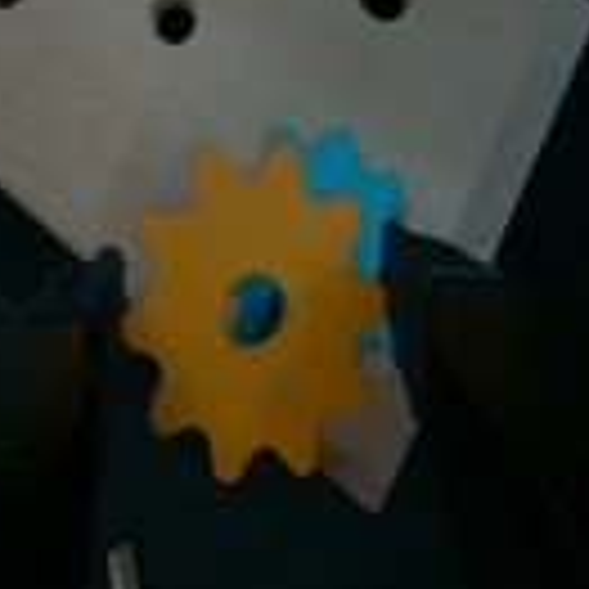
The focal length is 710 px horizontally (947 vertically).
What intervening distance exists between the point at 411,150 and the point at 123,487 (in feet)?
0.584

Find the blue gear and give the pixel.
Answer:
[361, 200]

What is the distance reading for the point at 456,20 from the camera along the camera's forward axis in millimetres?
194

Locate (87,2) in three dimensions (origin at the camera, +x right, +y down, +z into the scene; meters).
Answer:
(-0.056, -0.060, 0.183)

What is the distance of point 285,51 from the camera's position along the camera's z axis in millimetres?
188

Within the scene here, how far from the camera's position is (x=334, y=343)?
0.145m

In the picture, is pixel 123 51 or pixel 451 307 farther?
pixel 123 51

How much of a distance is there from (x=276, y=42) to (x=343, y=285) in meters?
0.068

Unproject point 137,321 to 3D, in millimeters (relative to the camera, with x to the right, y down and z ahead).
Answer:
(-32, 4, 142)

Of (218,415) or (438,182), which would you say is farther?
(438,182)

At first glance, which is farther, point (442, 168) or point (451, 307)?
point (442, 168)

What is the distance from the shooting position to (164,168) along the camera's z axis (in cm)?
18.5

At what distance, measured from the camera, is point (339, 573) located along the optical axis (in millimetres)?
312

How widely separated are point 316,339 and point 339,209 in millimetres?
20

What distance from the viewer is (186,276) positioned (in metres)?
0.142

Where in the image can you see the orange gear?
[258, 316]

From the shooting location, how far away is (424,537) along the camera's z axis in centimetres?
31.7

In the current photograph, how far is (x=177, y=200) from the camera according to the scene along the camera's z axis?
0.185 metres

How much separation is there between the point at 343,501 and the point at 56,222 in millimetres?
175
